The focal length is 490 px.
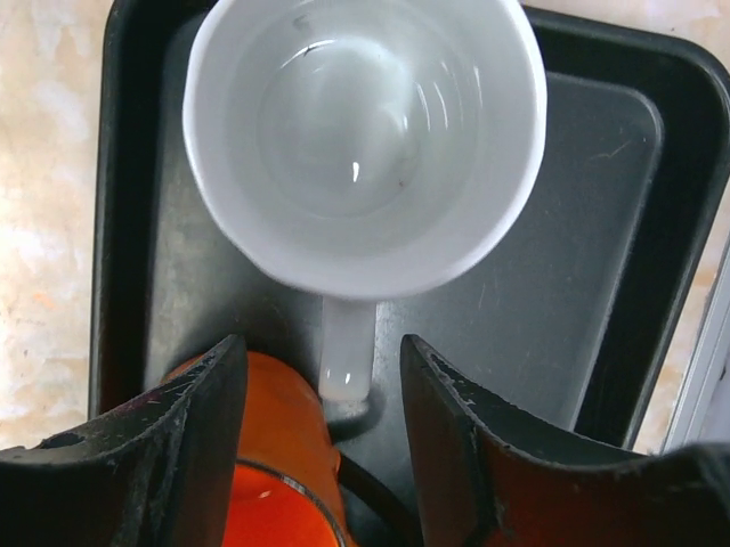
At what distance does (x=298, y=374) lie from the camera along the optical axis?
0.724 feet

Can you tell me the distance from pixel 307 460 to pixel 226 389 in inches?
2.30

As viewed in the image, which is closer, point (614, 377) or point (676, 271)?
point (676, 271)

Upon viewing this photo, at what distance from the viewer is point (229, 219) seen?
0.119 m

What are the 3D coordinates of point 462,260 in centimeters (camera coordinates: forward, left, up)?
(13.3, -2.6, 0.3)

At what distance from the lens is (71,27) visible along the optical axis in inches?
7.11

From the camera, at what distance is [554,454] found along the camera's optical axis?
0.217 feet

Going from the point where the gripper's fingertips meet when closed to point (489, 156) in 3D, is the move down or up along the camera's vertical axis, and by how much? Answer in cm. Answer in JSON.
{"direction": "up", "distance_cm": 5.5}

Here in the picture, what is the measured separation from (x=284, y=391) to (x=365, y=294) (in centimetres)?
8.2

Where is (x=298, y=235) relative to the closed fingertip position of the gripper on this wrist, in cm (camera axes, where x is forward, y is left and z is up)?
(-0.6, 0.7, 3.3)

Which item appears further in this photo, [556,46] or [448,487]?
[556,46]

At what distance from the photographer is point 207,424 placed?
9.5 cm

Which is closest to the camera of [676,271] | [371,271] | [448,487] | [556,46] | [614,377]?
[448,487]

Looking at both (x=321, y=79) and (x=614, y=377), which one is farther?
(x=614, y=377)

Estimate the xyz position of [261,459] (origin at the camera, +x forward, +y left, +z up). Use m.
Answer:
(0.143, 0.030, -0.055)

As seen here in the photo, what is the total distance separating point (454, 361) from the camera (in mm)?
235

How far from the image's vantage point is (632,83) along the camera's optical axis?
0.681ft

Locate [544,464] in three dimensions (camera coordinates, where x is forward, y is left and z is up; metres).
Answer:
(0.054, -0.019, -0.021)

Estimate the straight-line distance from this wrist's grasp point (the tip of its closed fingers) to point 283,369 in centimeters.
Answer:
7.1

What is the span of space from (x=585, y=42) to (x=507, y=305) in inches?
4.36

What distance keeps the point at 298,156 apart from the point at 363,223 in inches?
1.47

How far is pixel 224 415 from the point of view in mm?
111

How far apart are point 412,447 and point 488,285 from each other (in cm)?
11.7

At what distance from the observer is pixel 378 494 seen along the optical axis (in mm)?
209

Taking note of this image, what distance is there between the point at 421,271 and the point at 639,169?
14.2 centimetres

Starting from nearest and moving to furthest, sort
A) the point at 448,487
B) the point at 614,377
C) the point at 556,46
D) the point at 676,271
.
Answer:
the point at 448,487 → the point at 556,46 → the point at 676,271 → the point at 614,377

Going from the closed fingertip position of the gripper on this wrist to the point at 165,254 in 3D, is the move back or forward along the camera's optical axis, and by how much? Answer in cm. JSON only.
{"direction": "forward", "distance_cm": 5.7}
